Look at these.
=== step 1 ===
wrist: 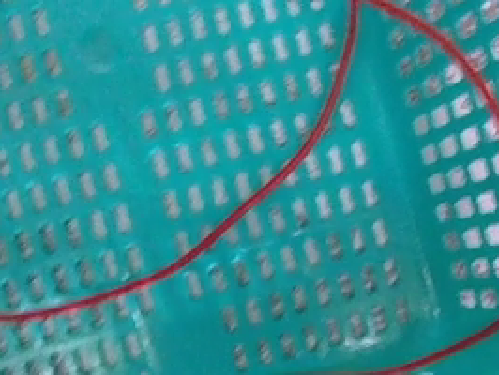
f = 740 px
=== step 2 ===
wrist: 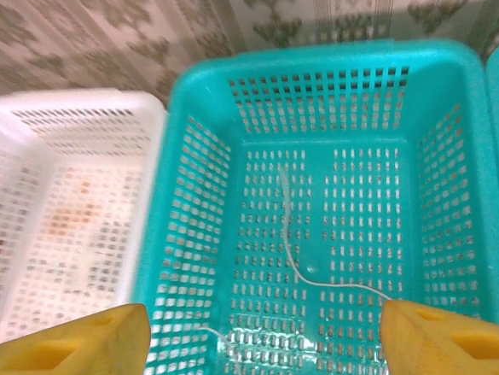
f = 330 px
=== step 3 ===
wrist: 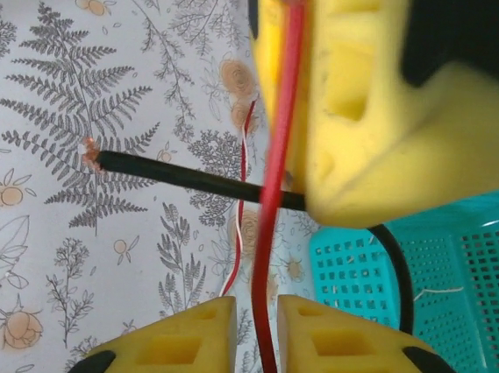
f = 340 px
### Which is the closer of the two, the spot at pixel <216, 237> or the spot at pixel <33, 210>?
spot at pixel <33, 210>

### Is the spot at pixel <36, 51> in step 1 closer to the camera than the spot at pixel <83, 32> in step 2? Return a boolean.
true

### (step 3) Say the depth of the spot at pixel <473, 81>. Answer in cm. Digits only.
3

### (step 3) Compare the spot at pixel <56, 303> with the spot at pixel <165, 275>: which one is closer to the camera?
spot at pixel <56, 303>

